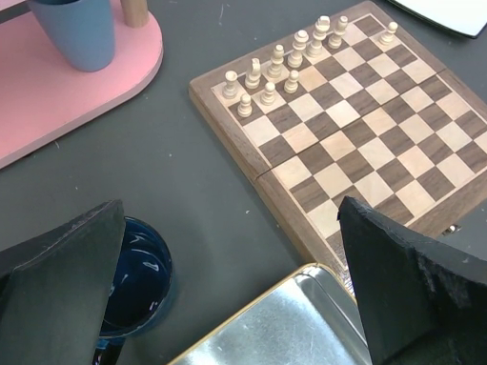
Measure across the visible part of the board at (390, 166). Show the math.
Real span ≈ 24.0 cm
Edge pixels: (314, 58), (439, 234)
Span in pixels = √((439 − 314)² + (234 − 58)²) = 216 px
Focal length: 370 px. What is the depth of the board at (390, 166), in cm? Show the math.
Distance = focal length × real span / span in pixels = 370 × 24.0 / 216 = 41.1 cm
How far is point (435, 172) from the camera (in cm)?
39.3
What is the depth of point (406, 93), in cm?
43.8
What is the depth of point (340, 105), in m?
0.426
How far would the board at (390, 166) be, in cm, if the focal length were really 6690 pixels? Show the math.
Distance = focal length × real span / span in pixels = 6690 × 24.0 / 216 = 743.3 cm
